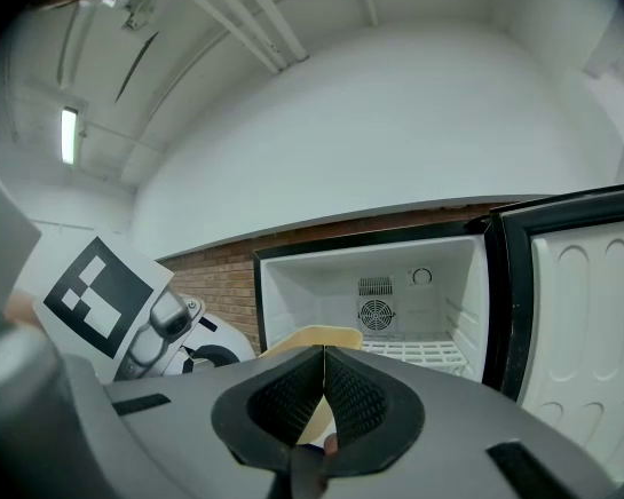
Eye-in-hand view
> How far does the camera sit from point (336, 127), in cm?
Roughly 78.2 cm from the viewpoint.
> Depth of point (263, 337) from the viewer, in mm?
I'd estimate 332 mm.
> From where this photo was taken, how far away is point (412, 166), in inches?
It's 23.7 in away.
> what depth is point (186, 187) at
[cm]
Point (186, 187) sits about 145.1 cm away.
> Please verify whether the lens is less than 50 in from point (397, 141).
yes
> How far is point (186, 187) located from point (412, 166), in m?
~1.841 m
